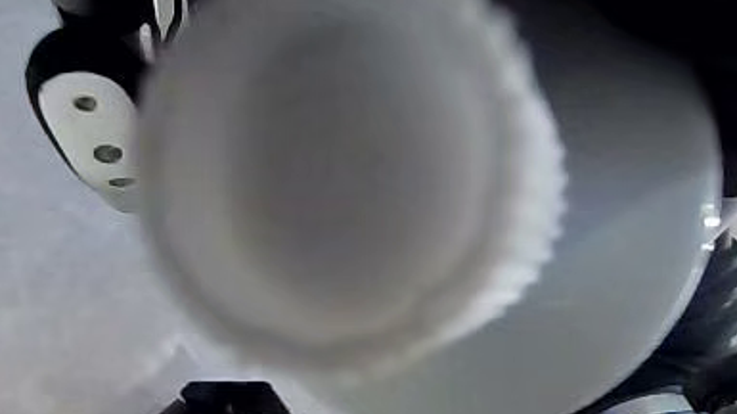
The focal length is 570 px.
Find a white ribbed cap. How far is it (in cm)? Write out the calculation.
Location: (351, 154)
Opposite edges: (151, 234), (533, 76)
Size in the image = √((533 − 151)² + (234 − 76)²) = 413 px
Physical size ≈ 4.5 cm
Depth = focal length × physical size / size in the image = 570 × 4.5 / 413 = 6.2 cm
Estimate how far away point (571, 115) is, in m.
0.055
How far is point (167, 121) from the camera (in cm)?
6.3
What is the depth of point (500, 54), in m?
0.053
